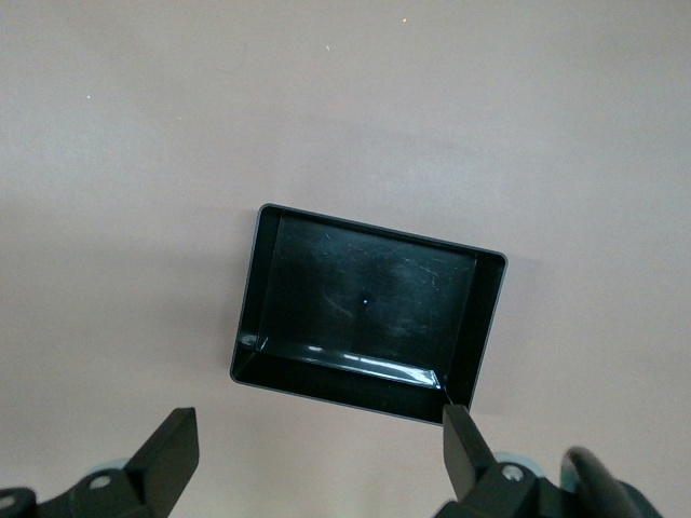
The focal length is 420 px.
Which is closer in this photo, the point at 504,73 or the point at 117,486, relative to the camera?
the point at 117,486

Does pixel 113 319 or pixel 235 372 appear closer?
pixel 235 372

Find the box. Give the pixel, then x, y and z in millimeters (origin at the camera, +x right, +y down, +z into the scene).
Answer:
(367, 302), at (30, 64, 640)

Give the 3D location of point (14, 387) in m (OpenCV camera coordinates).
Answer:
(-0.541, 0.207, 0.671)

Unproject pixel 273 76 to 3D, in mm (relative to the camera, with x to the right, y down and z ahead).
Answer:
(-108, -267, 601)

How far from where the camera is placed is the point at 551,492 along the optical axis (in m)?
0.103

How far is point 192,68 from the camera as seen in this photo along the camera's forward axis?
0.604 metres

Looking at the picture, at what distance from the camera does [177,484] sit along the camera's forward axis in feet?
0.430

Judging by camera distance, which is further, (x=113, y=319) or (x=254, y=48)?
(x=113, y=319)

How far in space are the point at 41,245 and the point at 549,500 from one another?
758 millimetres

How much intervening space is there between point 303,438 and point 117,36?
0.672 meters

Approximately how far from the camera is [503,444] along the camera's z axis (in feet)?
2.160

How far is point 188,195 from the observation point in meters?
0.627

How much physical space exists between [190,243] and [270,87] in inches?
10.24

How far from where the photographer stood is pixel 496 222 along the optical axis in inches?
24.31

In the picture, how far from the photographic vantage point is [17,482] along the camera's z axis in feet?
2.269

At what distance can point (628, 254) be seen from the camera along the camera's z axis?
0.615 m

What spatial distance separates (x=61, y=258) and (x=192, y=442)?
63.7cm
